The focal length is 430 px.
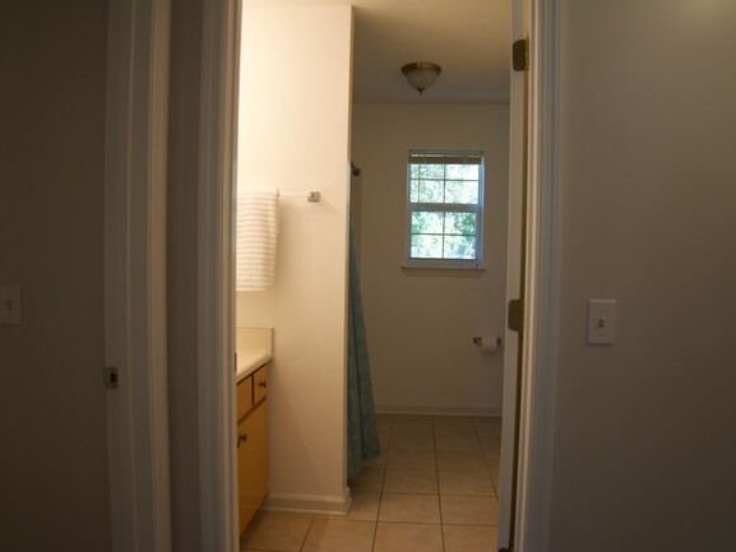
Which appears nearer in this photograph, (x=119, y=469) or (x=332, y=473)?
(x=119, y=469)

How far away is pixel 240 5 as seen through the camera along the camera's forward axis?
1120mm

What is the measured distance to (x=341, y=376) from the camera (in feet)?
6.73

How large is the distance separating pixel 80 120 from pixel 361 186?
8.24 feet

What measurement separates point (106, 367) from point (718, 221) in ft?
4.91

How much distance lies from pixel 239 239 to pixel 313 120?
2.15ft

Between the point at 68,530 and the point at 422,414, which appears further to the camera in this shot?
the point at 422,414

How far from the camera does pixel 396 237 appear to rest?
136 inches

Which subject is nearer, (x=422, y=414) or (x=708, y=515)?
(x=708, y=515)

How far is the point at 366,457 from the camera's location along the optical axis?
2.42 metres

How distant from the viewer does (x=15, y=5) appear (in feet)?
3.49

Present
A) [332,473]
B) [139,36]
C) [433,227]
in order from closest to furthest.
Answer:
[139,36], [332,473], [433,227]

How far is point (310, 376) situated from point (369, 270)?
1560mm

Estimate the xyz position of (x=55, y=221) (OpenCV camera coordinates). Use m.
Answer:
(-0.75, -0.13, 1.06)

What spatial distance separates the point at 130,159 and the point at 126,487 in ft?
2.53

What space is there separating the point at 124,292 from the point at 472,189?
2.91 meters

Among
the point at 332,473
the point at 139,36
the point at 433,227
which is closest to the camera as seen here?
the point at 139,36

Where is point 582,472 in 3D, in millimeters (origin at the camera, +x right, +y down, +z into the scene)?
(534, 488, 1042)

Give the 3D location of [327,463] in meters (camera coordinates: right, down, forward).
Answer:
(-0.19, 0.91, 2.07)

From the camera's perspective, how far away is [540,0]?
1.00m

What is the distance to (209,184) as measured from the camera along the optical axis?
1055mm

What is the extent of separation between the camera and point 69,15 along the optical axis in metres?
1.05

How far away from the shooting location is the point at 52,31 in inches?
41.5
